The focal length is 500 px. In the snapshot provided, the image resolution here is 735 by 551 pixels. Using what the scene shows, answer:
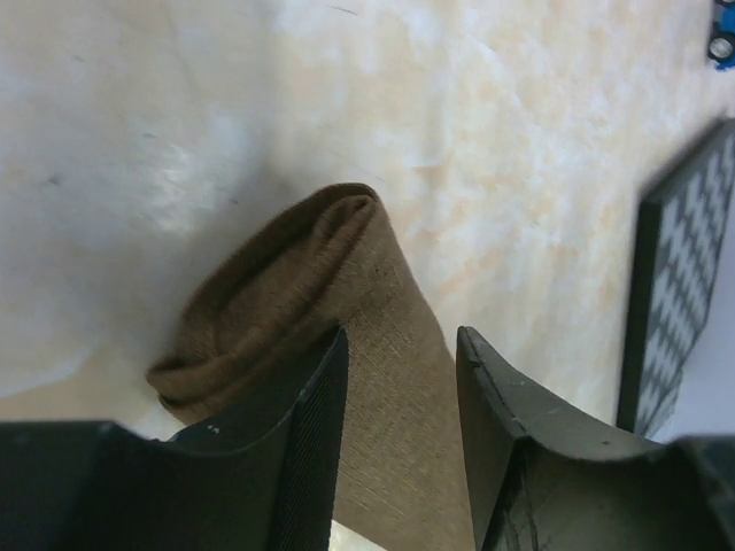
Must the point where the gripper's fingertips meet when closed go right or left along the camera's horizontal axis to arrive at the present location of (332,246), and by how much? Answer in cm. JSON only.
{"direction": "left", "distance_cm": 2.0}

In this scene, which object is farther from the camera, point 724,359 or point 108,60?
point 724,359

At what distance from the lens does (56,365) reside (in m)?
0.12

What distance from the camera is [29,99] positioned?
107 millimetres

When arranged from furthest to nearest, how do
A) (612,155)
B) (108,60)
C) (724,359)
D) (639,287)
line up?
(724,359) → (639,287) → (612,155) → (108,60)

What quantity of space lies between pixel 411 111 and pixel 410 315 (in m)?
0.08

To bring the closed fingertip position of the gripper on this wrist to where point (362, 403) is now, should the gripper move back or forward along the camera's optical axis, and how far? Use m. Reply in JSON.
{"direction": "forward", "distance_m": 0.019}

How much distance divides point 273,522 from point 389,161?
0.14 meters

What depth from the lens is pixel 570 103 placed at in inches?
11.01

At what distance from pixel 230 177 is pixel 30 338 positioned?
62mm

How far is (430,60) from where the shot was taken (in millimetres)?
188

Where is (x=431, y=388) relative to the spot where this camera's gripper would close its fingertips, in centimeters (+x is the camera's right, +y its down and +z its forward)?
(1.3, 2.2, 3.1)

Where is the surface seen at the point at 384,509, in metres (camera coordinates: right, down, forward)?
(0.007, 0.091, 0.193)

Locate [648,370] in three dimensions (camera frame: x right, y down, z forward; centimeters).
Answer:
(29.5, 10.0, 49.9)

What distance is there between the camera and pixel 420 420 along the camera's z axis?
183 millimetres

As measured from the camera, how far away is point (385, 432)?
177mm

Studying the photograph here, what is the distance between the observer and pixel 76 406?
12.8 cm

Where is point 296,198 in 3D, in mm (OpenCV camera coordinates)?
(-22, -25, 161)

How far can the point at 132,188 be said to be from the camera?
0.412ft

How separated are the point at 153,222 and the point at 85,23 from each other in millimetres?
46

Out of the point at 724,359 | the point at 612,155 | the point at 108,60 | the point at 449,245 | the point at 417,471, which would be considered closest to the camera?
the point at 108,60

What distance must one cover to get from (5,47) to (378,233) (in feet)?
0.30

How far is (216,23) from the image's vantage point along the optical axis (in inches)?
5.12

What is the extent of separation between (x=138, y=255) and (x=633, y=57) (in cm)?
34.9

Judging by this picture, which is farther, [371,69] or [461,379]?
[371,69]

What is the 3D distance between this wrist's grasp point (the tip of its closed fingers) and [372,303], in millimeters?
14

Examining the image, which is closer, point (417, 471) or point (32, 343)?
point (32, 343)
